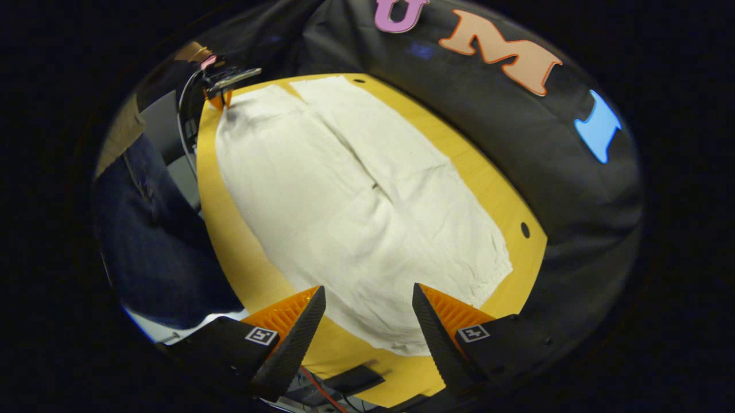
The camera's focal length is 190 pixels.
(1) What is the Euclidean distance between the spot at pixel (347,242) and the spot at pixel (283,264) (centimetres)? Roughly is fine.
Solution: approx. 9 centimetres
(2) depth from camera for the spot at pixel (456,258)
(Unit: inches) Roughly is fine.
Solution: approx. 11 inches
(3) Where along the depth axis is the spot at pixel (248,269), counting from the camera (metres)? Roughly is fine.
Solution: approx. 0.20 metres
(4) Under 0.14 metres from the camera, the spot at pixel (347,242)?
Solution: no
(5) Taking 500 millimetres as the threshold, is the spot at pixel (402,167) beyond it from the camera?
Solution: no
